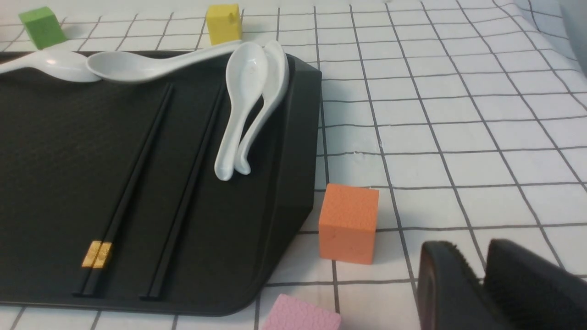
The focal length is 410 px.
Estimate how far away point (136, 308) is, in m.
0.218
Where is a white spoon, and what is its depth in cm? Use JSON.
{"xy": [247, 61], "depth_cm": 38.2}
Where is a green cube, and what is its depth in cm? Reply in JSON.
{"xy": [39, 19], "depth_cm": 44.3}
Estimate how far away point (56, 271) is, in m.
0.240
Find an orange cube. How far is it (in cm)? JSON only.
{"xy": [347, 222], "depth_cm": 22.8}
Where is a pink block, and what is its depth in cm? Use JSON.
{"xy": [294, 315], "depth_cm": 19.8}
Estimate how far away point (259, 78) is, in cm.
37.2
